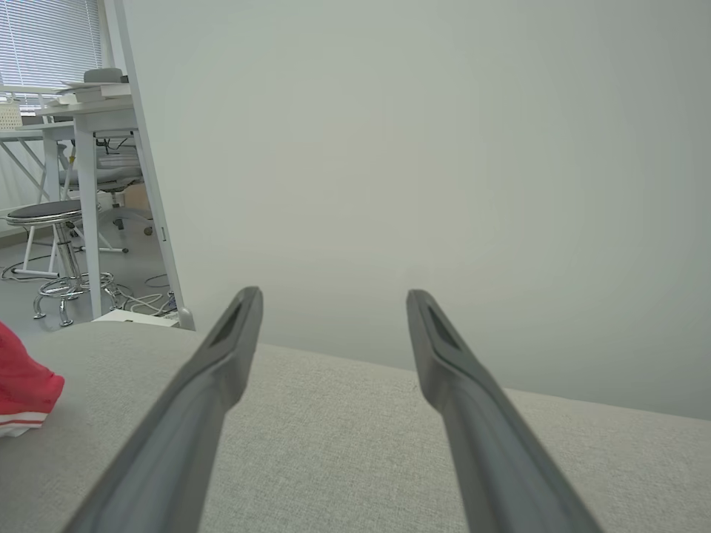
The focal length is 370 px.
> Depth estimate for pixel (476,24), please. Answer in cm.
around 47.0 centimeters
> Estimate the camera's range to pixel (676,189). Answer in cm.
around 46.4 centimeters
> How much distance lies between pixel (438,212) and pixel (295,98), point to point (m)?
around 0.298 meters
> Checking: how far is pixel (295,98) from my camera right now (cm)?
around 58.8 centimeters
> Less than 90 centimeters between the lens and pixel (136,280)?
no
